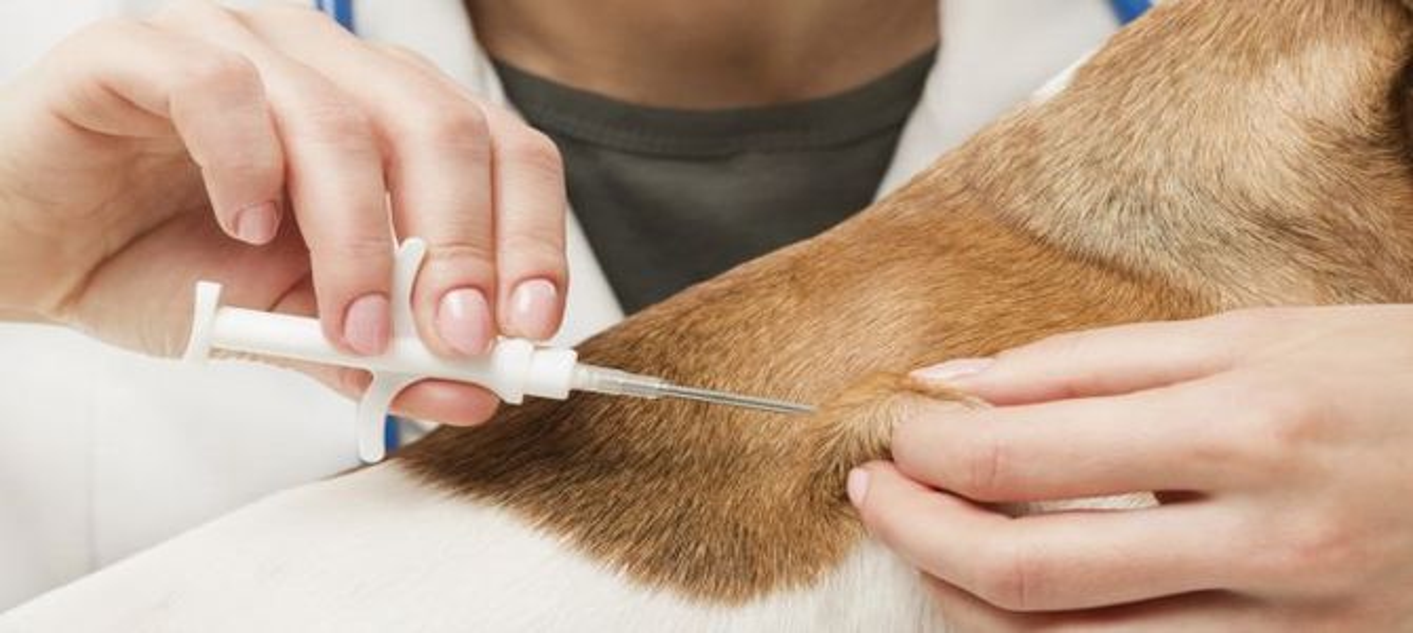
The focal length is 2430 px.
The estimated depth of the needle from the camera is 48.1 cm.
As the crow flies, the syringe at (418,361) to the needle at (673,391) is 5.1 cm.
distance from pixel (24,22) to pixel (977,43) is roughly 27.1 cm
